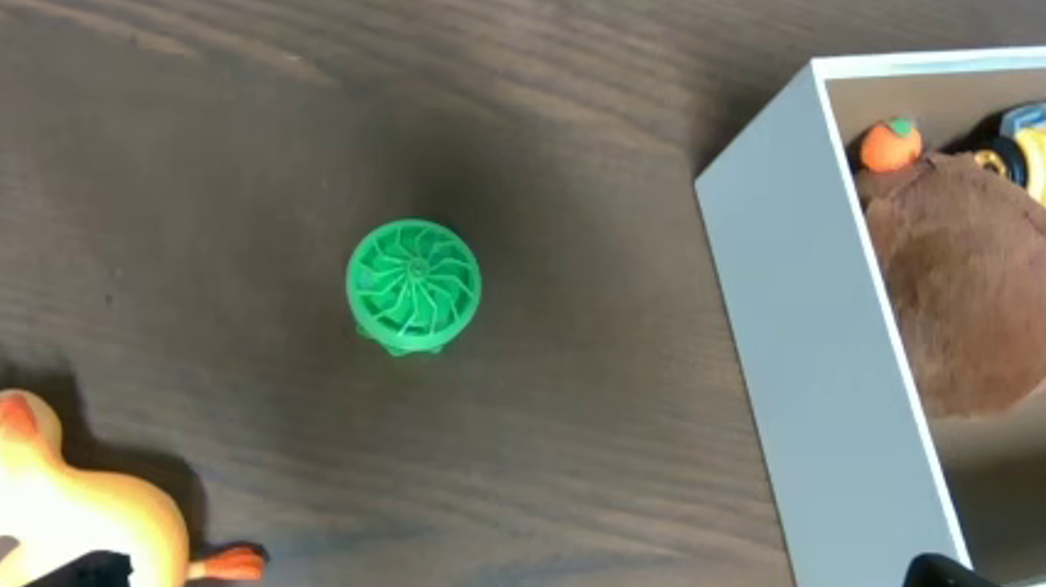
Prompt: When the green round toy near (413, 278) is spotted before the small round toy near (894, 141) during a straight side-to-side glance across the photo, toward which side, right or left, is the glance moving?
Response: right

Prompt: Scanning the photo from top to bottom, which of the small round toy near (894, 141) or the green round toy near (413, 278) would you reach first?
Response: the small round toy

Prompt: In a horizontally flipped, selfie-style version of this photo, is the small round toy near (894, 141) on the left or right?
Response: left

